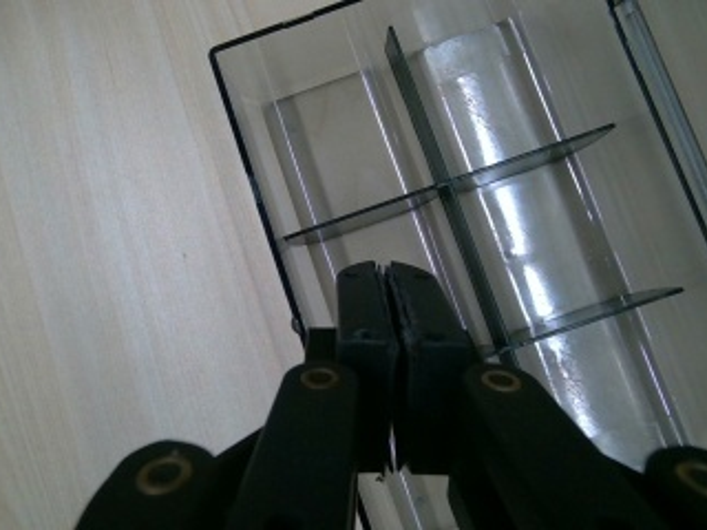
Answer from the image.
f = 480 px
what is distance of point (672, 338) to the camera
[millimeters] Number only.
184
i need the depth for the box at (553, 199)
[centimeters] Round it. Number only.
19
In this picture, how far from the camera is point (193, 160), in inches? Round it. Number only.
8
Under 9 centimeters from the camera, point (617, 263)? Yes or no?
no
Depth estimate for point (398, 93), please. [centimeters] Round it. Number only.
19
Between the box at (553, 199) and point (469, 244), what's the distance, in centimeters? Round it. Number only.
4
